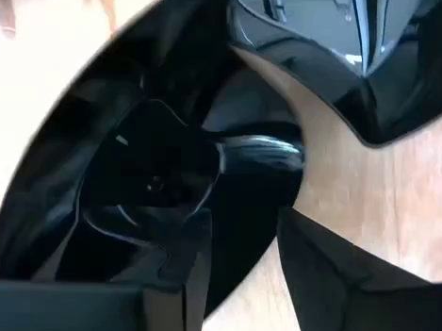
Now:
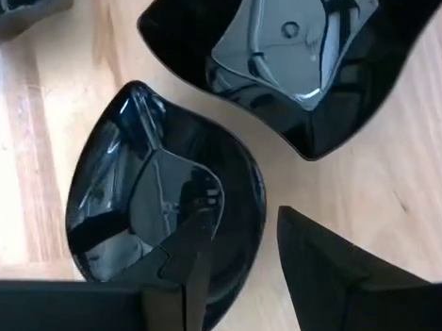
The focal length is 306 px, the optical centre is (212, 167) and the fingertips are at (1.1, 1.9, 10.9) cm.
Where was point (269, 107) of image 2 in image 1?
[311, 69]
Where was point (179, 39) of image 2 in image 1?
out of view
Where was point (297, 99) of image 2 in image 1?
[347, 61]
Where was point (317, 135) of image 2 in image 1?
[380, 111]
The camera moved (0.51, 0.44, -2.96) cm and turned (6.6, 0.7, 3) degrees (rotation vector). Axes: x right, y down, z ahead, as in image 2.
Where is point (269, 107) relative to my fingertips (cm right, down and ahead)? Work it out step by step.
Match in image 1: (311, 69)
Lens distortion: small
With the camera's turn undone = (311, 69) rotated by (-6.6, -0.7, -3) degrees = (300, 102)
Disparity in x = 300 - 269 = 31 px
Pixels from centre = 300 - 212 = 88 px
Depth = (focal length · move right - pixels from centre · move ahead) / disparity = (306 · 0.51 - 88 · (-2.96)) / 31 = (156.06 - (-260.48)) / 31 = 416.54 / 31 = 13.4 cm
Right of the camera = (x - centre x) · depth / focal length = (269 - 212) · 13.4 / 306 = 2.5 cm
Down from the camera = (y - centre y) · depth / focal length = (107 - 167) · 13.4 / 306 = -2.6 cm
From the fingertips = (right, down, depth) - fingertips = (2.5, -2.6, 13.4) - (1.1, 1.9, 10.9) = (1.4, -4.5, 2.5) cm
If I closed now, would that point be between the fingertips? no
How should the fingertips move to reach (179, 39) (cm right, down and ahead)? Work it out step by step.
Match in image 1: out of view, so can't triangulate
Depth by eye ≈ 12.1 cm
Right of the camera = (x - centre x) · depth / focal length = (179 - 212) · 12.1 / 306 = -1.3 cm
Down from the camera = (y - centre y) · depth / focal length = (39 - 167) · 12.1 / 306 = -5.1 cm
From the fingertips = (right, down, depth) - fingertips = (-1.3, -5.1, 12.1) - (1.1, 1.9, 10.9) = (-2.4, -7.0, 1.2) cm
If I closed now, would that point be between the fingertips? no
